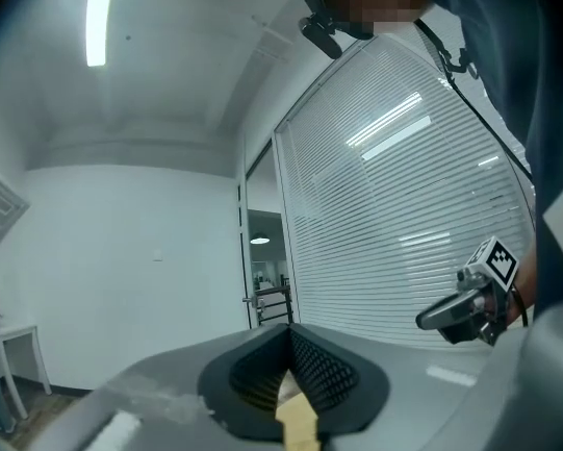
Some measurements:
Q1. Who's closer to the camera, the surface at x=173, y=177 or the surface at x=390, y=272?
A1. The surface at x=390, y=272

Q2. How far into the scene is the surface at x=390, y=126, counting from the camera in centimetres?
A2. About 53.8 centimeters

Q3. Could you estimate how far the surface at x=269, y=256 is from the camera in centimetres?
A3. About 248.5 centimeters

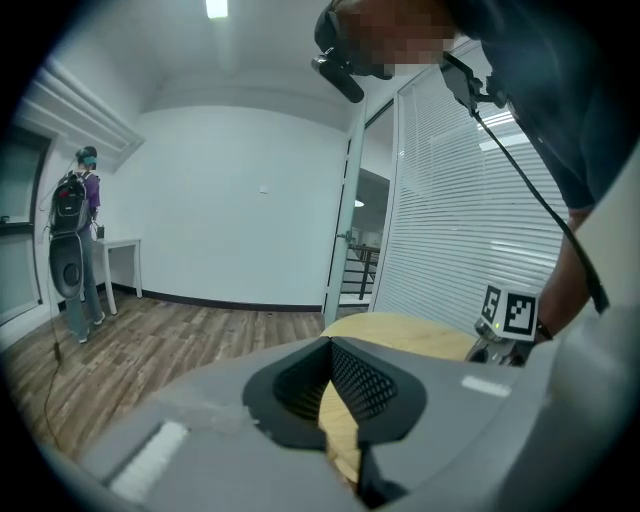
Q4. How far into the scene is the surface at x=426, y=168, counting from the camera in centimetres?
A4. About 69.4 centimeters

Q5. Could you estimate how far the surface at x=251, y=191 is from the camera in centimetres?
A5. About 148.9 centimeters

